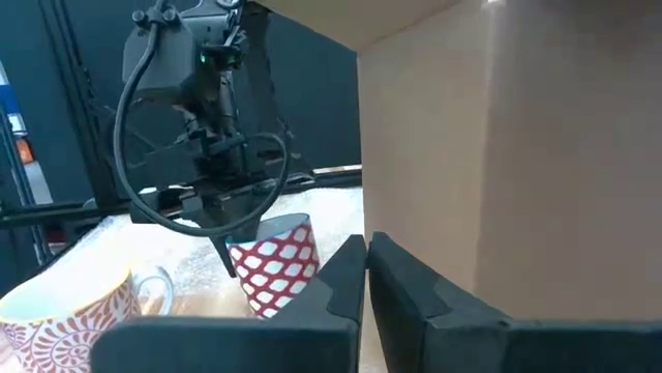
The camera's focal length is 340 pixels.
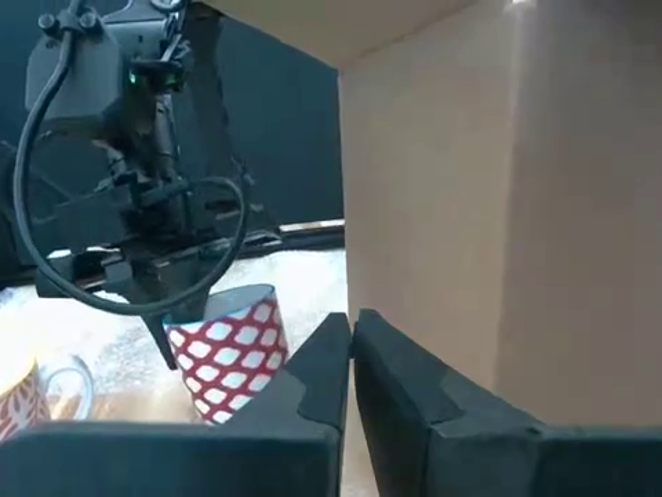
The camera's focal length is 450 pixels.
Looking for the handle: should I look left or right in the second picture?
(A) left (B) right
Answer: A
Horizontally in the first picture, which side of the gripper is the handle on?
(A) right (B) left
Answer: B
